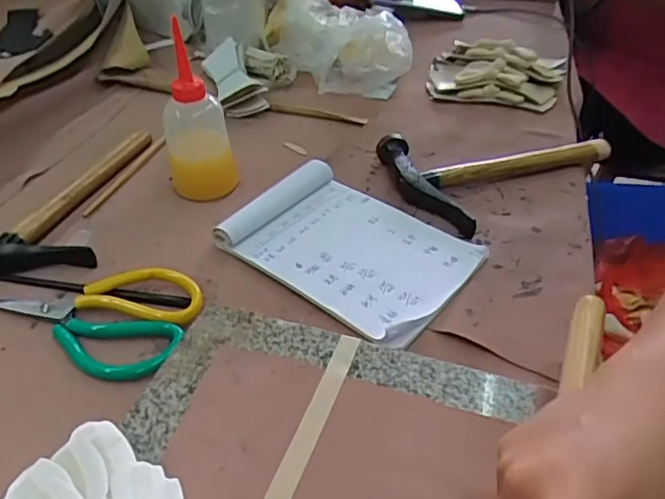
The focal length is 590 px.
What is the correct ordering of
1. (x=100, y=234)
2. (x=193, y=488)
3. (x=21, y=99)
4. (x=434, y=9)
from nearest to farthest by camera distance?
(x=193, y=488)
(x=100, y=234)
(x=21, y=99)
(x=434, y=9)

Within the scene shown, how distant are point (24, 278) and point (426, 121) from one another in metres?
0.46

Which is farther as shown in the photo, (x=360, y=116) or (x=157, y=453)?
(x=360, y=116)

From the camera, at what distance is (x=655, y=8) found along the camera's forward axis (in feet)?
3.20

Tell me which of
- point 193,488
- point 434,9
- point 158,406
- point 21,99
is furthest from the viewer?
point 434,9

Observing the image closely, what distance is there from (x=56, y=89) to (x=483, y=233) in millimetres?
524

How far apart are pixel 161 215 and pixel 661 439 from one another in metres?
0.47

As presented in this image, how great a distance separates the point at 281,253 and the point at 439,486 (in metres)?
0.25

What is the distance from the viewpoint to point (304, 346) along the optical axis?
419 millimetres

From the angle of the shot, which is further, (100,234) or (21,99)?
(21,99)

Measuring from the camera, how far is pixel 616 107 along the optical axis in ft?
3.40

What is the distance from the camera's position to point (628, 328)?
0.82m

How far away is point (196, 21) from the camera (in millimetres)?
861

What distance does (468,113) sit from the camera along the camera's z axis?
2.426ft

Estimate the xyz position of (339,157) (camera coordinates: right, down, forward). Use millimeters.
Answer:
(7, -101, 648)

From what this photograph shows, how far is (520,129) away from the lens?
69.2 centimetres

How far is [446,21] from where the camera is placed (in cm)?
97.8

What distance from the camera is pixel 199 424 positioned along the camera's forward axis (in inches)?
14.54

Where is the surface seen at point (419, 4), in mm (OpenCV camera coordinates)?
(148, -418, 1001)

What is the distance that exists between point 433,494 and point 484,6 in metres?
0.91

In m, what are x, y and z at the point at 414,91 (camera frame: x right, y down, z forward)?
(0.107, -0.206, 0.768)

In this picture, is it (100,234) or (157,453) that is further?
(100,234)

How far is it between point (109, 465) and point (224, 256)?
227mm
